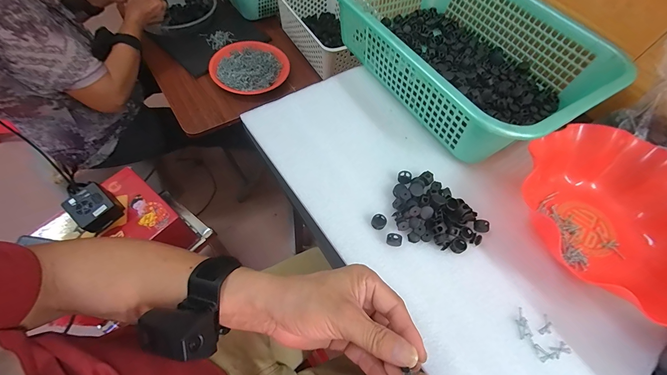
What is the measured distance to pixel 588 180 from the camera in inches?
15.26

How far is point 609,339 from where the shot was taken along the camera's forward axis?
31.1cm

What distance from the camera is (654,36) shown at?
1.314 ft

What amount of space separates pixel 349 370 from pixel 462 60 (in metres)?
0.551

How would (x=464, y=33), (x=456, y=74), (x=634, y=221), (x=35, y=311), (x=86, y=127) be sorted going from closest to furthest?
1. (x=35, y=311)
2. (x=634, y=221)
3. (x=456, y=74)
4. (x=464, y=33)
5. (x=86, y=127)

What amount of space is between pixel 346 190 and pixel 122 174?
59.4 centimetres

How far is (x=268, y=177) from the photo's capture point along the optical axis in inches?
44.42

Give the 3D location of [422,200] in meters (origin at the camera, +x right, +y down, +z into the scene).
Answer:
(0.107, 0.016, 0.355)

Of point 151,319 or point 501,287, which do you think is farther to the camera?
point 501,287

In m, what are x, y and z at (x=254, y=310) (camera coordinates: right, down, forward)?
(-0.068, 0.105, 0.251)

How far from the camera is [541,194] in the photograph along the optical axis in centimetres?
38.8

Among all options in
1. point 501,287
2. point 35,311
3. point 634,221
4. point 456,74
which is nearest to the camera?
point 35,311

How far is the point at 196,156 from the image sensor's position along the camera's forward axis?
100.6 centimetres

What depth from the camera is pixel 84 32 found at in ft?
2.253

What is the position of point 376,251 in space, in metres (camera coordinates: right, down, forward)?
(0.049, 0.074, 0.338)

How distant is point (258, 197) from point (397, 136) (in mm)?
827

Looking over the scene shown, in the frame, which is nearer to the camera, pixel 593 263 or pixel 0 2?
pixel 593 263

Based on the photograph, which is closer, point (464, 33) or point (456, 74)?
point (456, 74)

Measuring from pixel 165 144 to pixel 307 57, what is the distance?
480 millimetres

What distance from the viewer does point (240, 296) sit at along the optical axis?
0.829 ft

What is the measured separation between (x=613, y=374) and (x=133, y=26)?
0.966 metres

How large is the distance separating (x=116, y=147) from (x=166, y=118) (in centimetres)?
15.4

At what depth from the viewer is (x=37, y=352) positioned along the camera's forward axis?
0.253m
